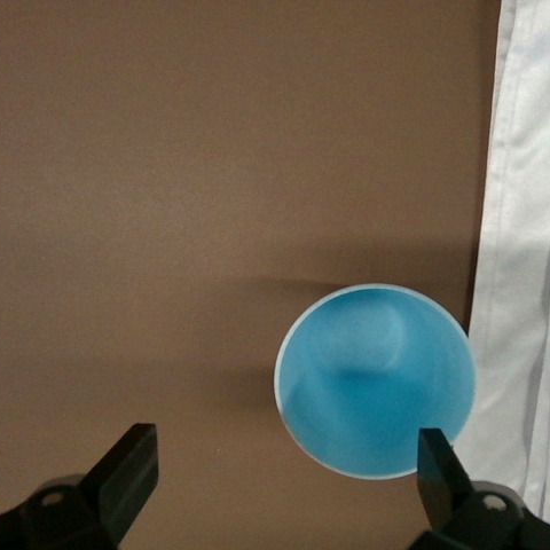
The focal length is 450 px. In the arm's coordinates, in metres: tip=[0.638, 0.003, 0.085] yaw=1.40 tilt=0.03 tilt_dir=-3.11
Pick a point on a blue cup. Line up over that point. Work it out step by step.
Blue cup: at (375, 378)
Spot straight below the gripper: (290, 434)
Offset right in the image: about 0.042 m
Offset up in the image: about 0.001 m
Image right, in the arm's axes = (cos(yaw), sin(yaw)) = (cos(1.40), sin(1.40)) = (0.170, 0.985)
Image up, in the arm's axes = (-sin(yaw), cos(yaw)) = (-0.985, 0.170)
Move = offset right * image right + offset up * image up = 0.042 * (0.170, 0.985) + 0.001 * (-0.985, 0.170) = (0.006, 0.042) m
Target = tip + move = (0.638, 0.003) + (0.006, 0.042) = (0.644, 0.045) m
Distance to move = sqrt(0.006^2 + 0.042^2) = 0.042 m
Lined up already (within 0.02 m)? 0.042 >= 0.02, so no
